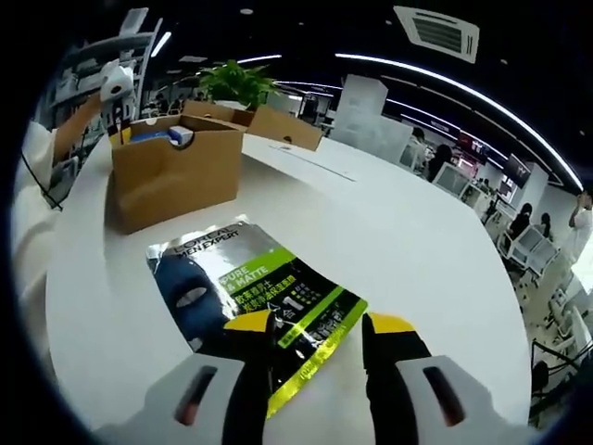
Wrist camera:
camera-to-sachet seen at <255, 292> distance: 12.4 cm
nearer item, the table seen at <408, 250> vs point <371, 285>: point <371, 285>
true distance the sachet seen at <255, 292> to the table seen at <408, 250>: 20.9 cm
